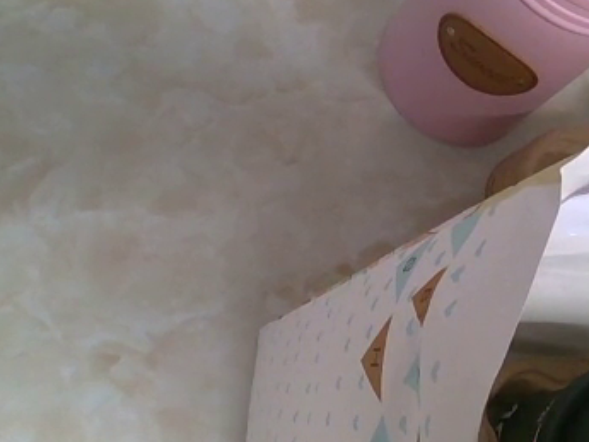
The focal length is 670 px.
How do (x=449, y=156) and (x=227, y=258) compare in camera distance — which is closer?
(x=227, y=258)

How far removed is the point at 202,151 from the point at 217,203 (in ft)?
0.10

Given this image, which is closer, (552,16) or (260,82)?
(552,16)

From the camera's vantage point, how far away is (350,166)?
0.40 metres

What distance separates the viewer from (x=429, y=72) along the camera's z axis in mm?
368

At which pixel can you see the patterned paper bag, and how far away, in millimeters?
(345, 401), 164 millimeters

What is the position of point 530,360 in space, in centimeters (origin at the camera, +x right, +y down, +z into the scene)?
(12.9, 7.7, 35.4)

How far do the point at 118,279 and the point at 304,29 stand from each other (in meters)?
0.19

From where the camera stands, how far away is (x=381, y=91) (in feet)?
1.36

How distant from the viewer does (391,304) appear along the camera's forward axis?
0.15m

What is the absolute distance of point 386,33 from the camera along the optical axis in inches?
16.16

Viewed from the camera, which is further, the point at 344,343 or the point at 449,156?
the point at 449,156

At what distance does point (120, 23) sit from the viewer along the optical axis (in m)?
0.39

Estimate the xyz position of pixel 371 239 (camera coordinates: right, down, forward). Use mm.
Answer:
(45, 11, 386)

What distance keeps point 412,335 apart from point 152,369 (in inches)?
9.40

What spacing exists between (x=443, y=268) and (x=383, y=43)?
0.31 metres

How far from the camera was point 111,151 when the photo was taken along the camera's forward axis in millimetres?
368

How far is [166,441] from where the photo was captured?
0.33 m
